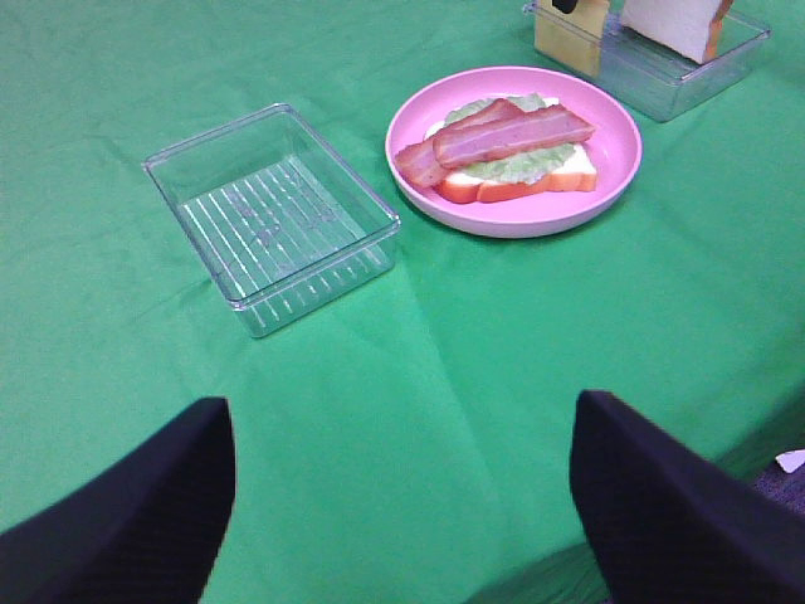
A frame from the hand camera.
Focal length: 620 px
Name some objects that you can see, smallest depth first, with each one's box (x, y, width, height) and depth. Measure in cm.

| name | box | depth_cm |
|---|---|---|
| white bread slice | [434, 143, 163, 61] | 50.2 |
| green lettuce leaf | [445, 93, 130, 91] | 50.3 |
| bacon slice | [395, 98, 131, 89] | 51.0 |
| clear plastic basket | [143, 104, 257, 233] | 51.5 |
| bacon slice | [433, 104, 162, 66] | 52.6 |
| pink plate | [385, 67, 256, 171] | 52.8 |
| clear plastic basket | [523, 3, 248, 119] | 56.0 |

